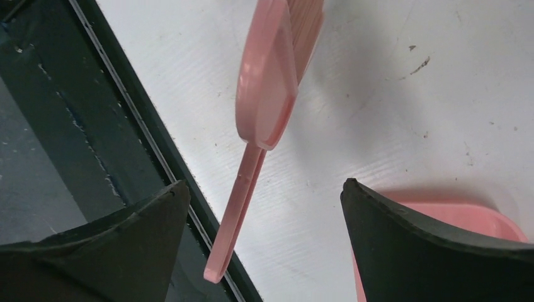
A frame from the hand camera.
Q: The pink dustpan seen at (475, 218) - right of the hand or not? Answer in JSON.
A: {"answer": true}
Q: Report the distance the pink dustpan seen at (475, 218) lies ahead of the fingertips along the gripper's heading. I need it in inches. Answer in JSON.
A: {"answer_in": 0.7}
